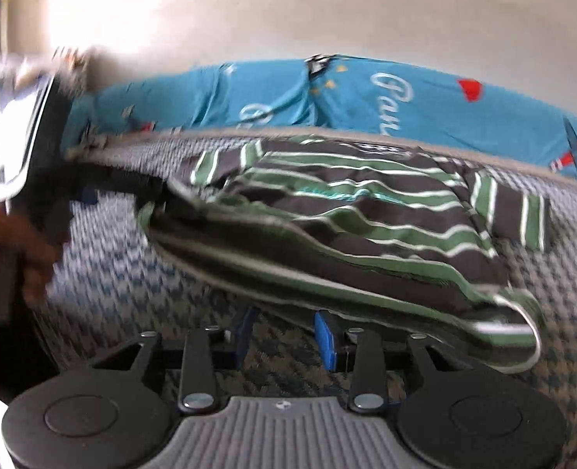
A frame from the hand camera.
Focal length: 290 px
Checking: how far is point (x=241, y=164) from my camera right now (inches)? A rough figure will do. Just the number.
17

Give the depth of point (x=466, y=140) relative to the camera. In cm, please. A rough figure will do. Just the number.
49

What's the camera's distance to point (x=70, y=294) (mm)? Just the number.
229

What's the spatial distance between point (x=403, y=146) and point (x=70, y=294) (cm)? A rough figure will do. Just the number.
56

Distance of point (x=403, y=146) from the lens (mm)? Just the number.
502

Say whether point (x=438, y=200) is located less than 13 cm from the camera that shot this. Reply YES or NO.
NO

